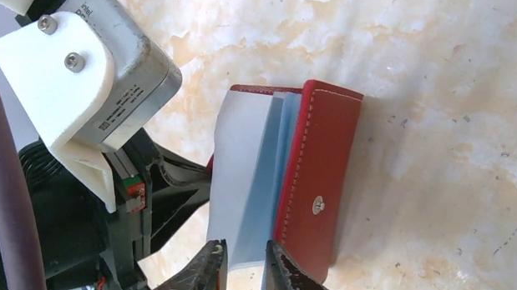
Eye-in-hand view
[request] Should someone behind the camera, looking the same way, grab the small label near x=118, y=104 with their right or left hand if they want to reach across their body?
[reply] Right.
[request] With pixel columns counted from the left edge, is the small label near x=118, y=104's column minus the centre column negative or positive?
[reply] Negative.
